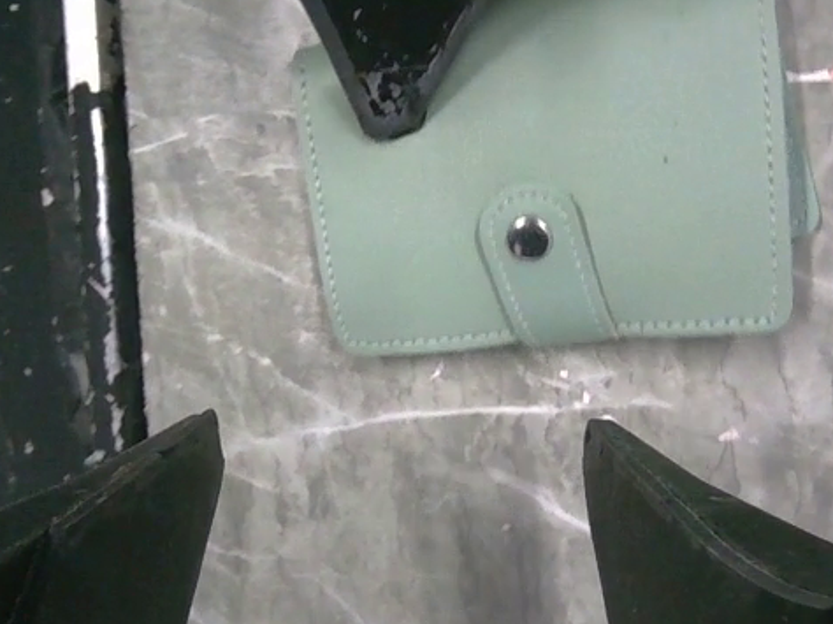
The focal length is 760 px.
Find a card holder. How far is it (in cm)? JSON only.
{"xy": [591, 201], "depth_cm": 16.3}
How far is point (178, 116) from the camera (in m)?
0.21
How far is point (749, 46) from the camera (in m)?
0.15
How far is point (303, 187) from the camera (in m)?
0.20
